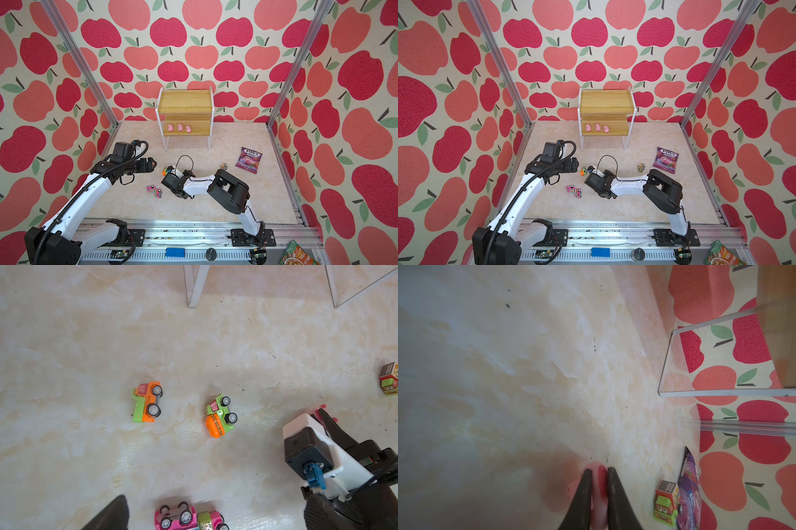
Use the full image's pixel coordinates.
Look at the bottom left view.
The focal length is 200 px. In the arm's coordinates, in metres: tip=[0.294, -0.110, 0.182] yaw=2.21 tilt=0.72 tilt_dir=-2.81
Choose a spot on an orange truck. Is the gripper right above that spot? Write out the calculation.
Orange truck: pixel (148, 402)
Spot straight below the gripper: (181, 461)
Error right in the picture ≈ -0.044 m
Error up in the picture ≈ 0.066 m
Picture right, in the arm's axes = (cos(yaw), sin(yaw)) = (cos(2.21), sin(2.21)) = (-0.597, 0.803)
Picture up, in the arm's axes = (-sin(yaw), cos(yaw)) = (-0.803, -0.597)
Move = error right × picture right + error up × picture up = -0.044 × (-0.597, 0.803) + 0.066 × (-0.803, -0.597) = (-0.027, -0.075) m
New position = tip + move = (0.294, -0.110) + (-0.027, -0.075) = (0.267, -0.185) m
Length of the move = √((-0.027)² + (-0.075)²) = 0.080 m
Lined up (within 0.02 m)? 0.080 ≥ 0.02, so no
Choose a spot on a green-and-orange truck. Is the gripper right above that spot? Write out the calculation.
Green-and-orange truck: pixel (219, 415)
Spot straight below the gripper: (181, 461)
Error right in the picture ≈ 0.044 m
Error up in the picture ≈ 0.054 m
Picture right, in the arm's axes = (cos(yaw), sin(yaw)) = (cos(2.21), sin(2.21)) = (-0.597, 0.803)
Picture up, in the arm's axes = (-sin(yaw), cos(yaw)) = (-0.803, -0.597)
Move = error right × picture right + error up × picture up = 0.044 × (-0.597, 0.803) + 0.054 × (-0.803, -0.597) = (-0.070, 0.003) m
New position = tip + move = (0.294, -0.110) + (-0.070, 0.003) = (0.224, -0.107) m
Length of the move = √((-0.070)² + 0.003²) = 0.070 m
Lined up (within 0.02 m)? 0.070 ≥ 0.02, so no
